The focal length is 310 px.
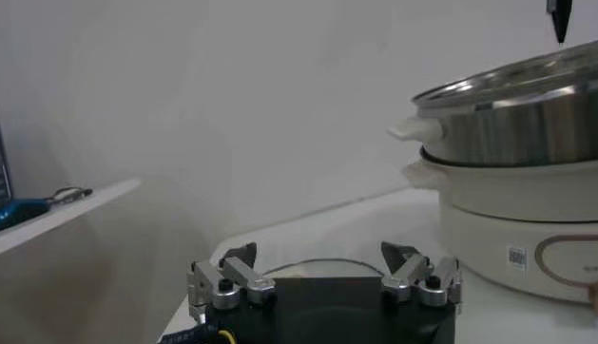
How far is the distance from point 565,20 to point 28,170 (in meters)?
1.065

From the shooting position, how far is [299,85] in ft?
2.287

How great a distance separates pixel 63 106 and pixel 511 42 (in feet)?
3.314

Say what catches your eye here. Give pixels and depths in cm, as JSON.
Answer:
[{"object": "steamer", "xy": [529, 111], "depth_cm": 25.7}]

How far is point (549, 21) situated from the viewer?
63.7 centimetres

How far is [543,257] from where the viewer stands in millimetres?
284

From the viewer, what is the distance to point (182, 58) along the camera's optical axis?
69.8cm

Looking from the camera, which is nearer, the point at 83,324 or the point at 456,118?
the point at 456,118

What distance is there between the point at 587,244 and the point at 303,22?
60.3cm

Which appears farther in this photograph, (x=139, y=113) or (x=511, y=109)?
(x=139, y=113)

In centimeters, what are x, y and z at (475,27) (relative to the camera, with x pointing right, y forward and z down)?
(36.8, 64.9, -30.1)

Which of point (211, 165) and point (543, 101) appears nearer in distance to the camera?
point (543, 101)

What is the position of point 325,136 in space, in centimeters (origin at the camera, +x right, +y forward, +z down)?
(6.1, 72.0, -8.1)

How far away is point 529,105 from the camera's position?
0.839 feet

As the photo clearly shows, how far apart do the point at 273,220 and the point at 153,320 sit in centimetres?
45.4

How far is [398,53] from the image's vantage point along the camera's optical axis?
0.671 m

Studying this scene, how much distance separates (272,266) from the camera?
1.832 feet

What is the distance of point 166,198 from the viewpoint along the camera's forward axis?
775 mm
